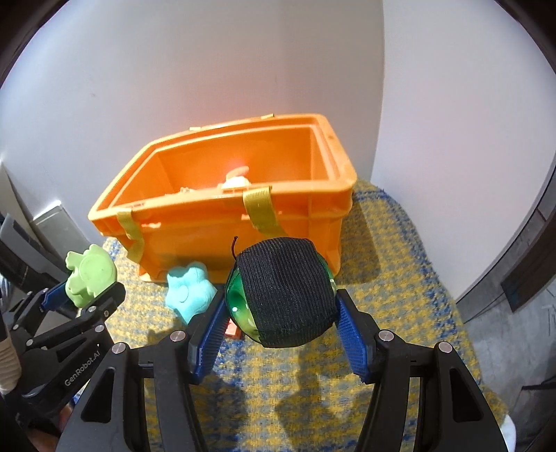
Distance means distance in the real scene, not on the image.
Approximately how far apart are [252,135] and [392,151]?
10.47 inches

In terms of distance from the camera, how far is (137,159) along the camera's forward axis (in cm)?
26.0

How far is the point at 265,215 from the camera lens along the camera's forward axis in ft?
0.55

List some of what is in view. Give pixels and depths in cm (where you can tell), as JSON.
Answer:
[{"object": "orange crate", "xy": [194, 223], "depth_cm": 18.4}, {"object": "pale toy", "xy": [236, 181]}, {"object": "turquoise toy", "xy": [187, 296]}, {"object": "black knitted cover", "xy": [284, 292], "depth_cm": 9.3}]

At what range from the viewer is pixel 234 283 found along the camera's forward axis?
10.0 cm

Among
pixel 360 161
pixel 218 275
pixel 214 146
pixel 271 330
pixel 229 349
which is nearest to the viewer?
pixel 271 330

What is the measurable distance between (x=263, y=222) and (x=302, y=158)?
0.634ft

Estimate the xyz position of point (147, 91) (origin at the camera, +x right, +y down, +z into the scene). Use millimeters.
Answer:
(-264, -285, 278)

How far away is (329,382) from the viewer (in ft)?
0.57

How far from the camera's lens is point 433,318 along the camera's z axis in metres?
0.20

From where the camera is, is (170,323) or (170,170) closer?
(170,323)

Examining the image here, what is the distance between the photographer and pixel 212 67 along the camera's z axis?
277 millimetres

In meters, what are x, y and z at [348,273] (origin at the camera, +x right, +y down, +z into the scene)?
(0.083, 0.044, 0.257)

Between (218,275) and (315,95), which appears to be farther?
(315,95)

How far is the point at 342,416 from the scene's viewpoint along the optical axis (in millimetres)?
147

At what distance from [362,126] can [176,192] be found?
0.39 metres

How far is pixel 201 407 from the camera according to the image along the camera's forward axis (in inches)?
6.18

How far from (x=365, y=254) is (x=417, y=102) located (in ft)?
0.84
